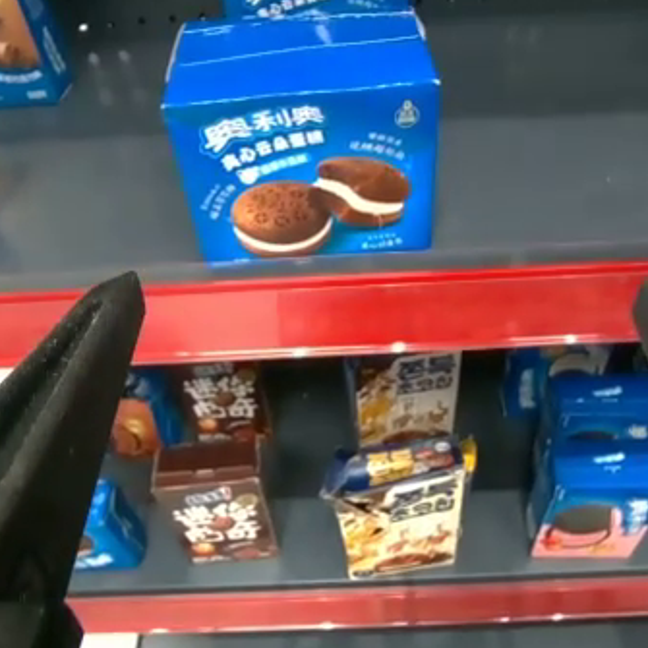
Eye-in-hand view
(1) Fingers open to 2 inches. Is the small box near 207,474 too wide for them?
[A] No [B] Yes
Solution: [B]
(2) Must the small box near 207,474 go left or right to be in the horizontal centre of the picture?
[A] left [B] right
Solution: [B]
